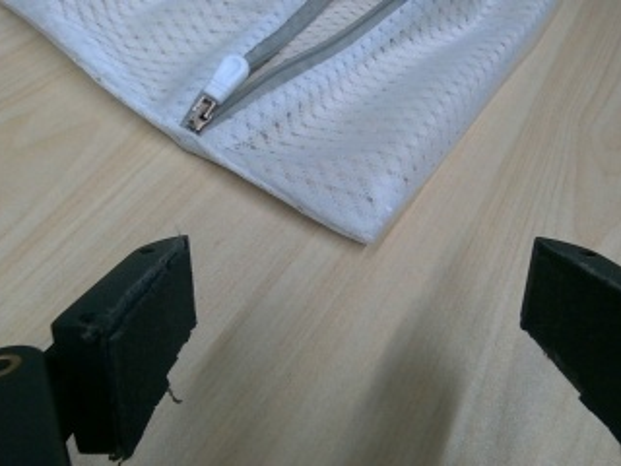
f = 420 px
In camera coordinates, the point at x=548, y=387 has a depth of 11.7 cm.
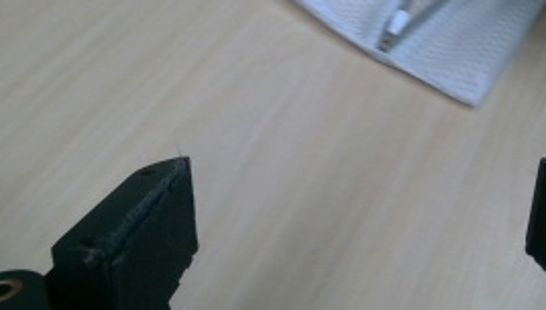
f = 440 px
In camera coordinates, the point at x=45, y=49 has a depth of 30.3 cm.
